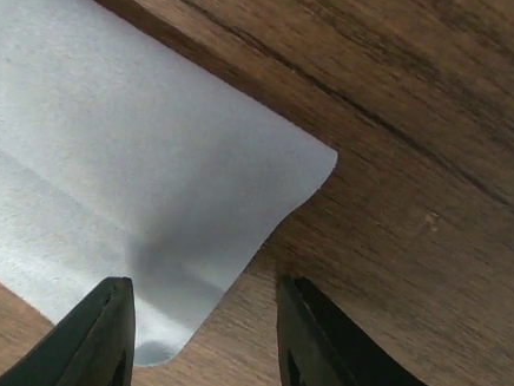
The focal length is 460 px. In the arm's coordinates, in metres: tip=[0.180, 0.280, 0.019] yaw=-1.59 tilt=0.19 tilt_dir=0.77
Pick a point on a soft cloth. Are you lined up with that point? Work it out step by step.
Soft cloth: at (44, 148)
Where the gripper would land: (209, 285)
Gap right in the picture: about -0.035 m
Gap up in the picture: about 0.031 m
Picture right, in the arm's axes = (cos(yaw), sin(yaw)) = (cos(-1.59), sin(-1.59)) = (-0.019, -1.000)
Picture up, in the arm's axes = (-sin(yaw), cos(yaw)) = (1.000, -0.019)
Move = gap right * picture right + gap up * picture up = -0.035 * (-0.019, -1.000) + 0.031 * (1.000, -0.019) = (0.032, 0.034) m
Goal = tip + move = (0.180, 0.280) + (0.032, 0.034) = (0.212, 0.314) m
Length of the move = sqrt(0.032^2 + 0.034^2) = 0.047 m
Lined up (within 0.02 m)? 0.047 >= 0.02, so no
